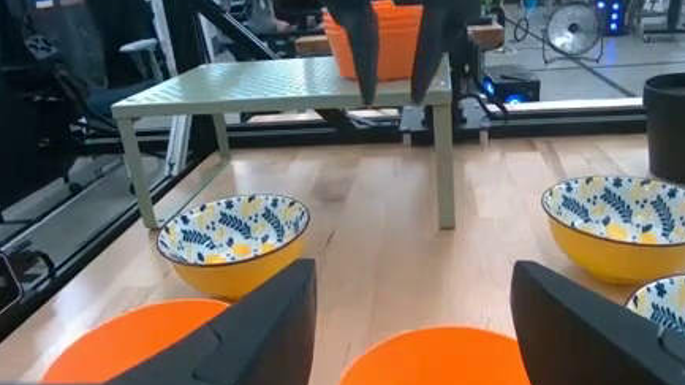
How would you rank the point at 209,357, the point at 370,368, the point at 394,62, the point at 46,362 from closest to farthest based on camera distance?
the point at 209,357, the point at 370,368, the point at 46,362, the point at 394,62

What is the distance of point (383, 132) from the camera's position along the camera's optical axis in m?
0.765

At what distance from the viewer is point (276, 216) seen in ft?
1.524

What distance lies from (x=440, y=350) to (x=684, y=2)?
14.056ft

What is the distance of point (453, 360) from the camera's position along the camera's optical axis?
28.3cm

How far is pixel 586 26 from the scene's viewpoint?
3375 millimetres

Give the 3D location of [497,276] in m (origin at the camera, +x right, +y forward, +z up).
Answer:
(0.125, 0.405, -0.067)

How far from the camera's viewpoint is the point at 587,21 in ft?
11.061

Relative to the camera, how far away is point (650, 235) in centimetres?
40.2

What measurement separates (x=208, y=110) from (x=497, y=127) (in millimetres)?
448

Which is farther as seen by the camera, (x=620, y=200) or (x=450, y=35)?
(x=620, y=200)

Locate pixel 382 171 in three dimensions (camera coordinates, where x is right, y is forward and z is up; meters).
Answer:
(0.051, 0.648, 0.026)

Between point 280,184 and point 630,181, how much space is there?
389 mm

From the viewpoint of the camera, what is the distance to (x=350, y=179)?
636 millimetres

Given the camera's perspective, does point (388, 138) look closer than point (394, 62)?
No

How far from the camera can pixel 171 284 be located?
1.487ft

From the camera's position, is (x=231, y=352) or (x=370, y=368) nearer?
(x=231, y=352)

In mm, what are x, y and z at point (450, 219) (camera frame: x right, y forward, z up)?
(103, 487, -26)

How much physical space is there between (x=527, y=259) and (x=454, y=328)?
173mm

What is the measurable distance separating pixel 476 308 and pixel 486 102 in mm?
489

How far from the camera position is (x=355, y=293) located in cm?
40.7

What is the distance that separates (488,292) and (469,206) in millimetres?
156

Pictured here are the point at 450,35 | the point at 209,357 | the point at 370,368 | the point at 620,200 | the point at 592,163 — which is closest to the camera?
the point at 209,357
